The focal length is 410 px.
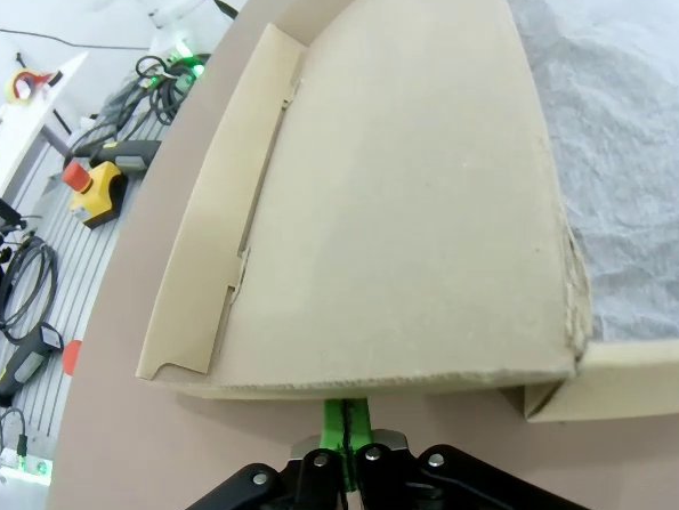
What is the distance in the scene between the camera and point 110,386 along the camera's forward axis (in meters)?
0.264

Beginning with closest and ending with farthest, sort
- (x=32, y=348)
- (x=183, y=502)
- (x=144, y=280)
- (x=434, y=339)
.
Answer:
1. (x=434, y=339)
2. (x=183, y=502)
3. (x=144, y=280)
4. (x=32, y=348)

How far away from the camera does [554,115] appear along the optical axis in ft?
0.564

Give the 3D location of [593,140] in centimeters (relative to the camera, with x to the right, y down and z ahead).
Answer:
(11.2, -5.1, 15.4)

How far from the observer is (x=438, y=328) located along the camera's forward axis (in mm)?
101

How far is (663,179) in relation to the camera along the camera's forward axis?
12.6 cm

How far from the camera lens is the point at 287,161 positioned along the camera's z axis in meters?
0.278

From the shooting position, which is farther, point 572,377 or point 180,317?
point 180,317

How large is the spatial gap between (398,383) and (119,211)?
619 millimetres

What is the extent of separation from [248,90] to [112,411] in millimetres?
270

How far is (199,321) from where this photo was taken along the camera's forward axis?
0.242 meters

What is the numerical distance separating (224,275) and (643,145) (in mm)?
244

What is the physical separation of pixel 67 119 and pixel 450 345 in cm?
254.4

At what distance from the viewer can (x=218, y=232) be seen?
0.267 meters

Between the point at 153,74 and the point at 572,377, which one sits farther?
the point at 153,74

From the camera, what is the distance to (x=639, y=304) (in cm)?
12.1

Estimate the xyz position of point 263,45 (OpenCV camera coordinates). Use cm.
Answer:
(-7.0, -19.3, 34.3)

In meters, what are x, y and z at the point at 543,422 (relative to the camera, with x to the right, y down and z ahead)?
(0.097, 0.079, 0.168)

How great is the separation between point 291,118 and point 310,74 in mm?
44

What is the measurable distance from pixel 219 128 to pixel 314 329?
203 millimetres

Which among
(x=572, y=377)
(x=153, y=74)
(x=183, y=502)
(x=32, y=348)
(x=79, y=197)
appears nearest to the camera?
(x=572, y=377)

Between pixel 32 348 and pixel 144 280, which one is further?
pixel 32 348

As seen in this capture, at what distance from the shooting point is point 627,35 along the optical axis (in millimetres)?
155
